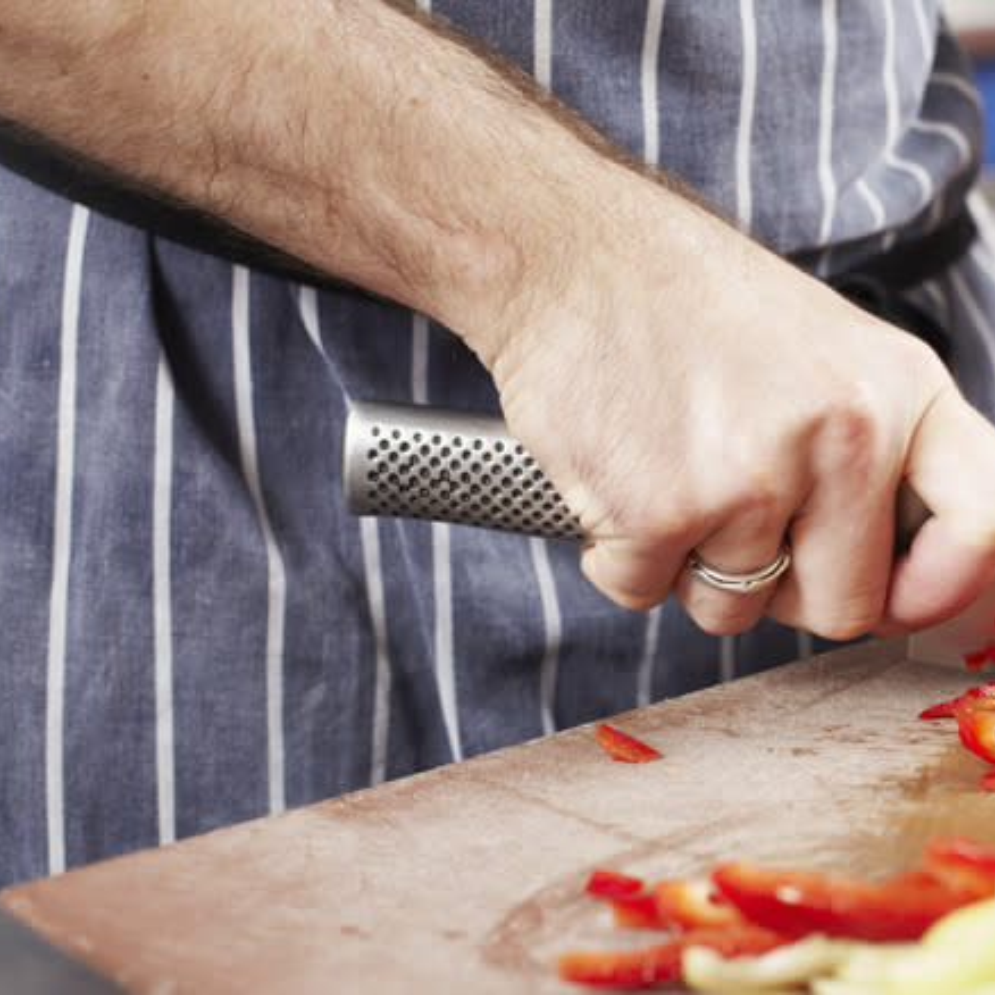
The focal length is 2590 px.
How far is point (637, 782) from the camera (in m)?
0.51
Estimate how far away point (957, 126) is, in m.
0.66
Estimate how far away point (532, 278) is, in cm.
48.2
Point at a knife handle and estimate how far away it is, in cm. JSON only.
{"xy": [478, 475], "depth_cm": 51.6}
